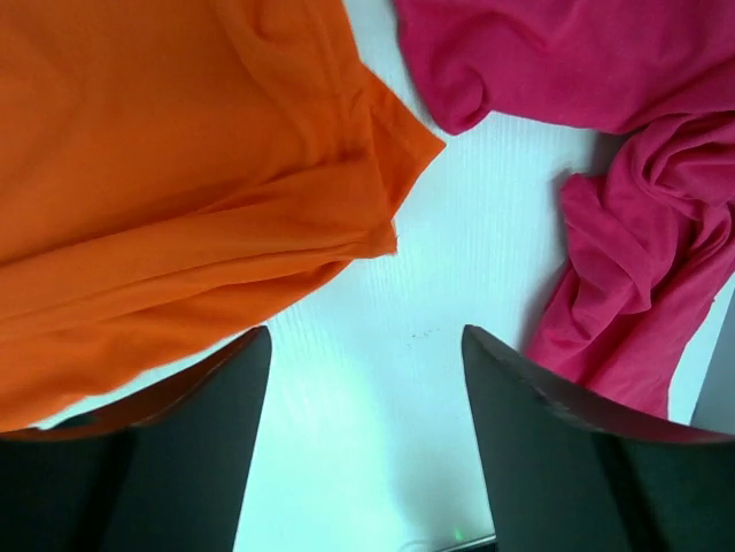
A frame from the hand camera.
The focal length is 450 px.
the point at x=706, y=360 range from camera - 41.9 cm
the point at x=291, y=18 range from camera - 20.2 cm
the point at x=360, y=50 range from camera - 23.1 cm
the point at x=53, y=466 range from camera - 5.1 cm
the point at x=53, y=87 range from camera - 20.5 cm
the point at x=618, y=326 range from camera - 33.4 cm
